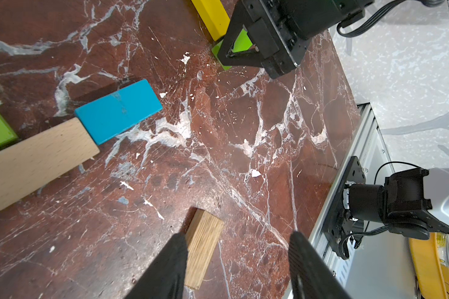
| fingertip plane to the brown wood block at pixel (203, 249) | 6.5 cm |
| fingertip plane to the blue block at pixel (118, 109) | 9.4 cm |
| tool-frame up/down offset to the blue block at pixel (118, 109) | up by 2.3 cm |
| TCP lateral offset to the blue block at pixel (118, 109) | left by 9.7 cm |
| lateral correction for the brown wood block at pixel (203, 249) | left |
| EE-frame vertical error the brown wood block at pixel (203, 249) | down by 10.1 cm |
